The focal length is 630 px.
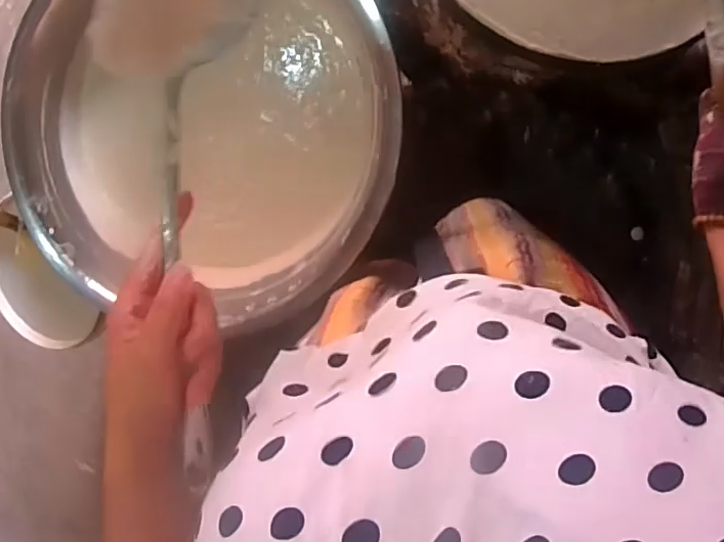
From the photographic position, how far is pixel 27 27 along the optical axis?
0.701 meters

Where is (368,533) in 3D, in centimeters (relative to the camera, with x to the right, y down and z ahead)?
(-0.1, 11.5, 25.9)

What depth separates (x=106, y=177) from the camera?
886 millimetres

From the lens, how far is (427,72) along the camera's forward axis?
4.377 ft

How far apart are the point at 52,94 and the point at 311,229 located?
0.413 m

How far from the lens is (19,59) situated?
0.714 m

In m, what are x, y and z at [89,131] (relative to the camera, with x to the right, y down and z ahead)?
(-0.418, -0.194, 0.868)

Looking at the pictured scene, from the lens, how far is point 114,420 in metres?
0.366

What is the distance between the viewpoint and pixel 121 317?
371mm

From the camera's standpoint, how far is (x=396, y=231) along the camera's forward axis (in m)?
1.468

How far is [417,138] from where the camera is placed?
1375 millimetres

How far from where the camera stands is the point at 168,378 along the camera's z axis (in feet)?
1.191

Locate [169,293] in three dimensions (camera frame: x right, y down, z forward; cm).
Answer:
(-11.6, 1.6, 36.7)
